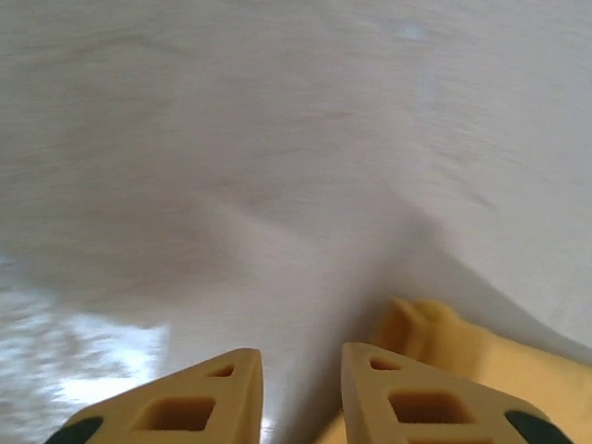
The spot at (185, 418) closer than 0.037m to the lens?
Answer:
nope
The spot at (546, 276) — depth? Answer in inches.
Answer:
6.3in
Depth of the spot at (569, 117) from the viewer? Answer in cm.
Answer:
14.1cm
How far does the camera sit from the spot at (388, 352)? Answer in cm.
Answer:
8.5cm
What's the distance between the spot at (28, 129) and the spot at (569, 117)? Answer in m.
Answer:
0.154m
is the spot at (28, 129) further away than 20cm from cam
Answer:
nope
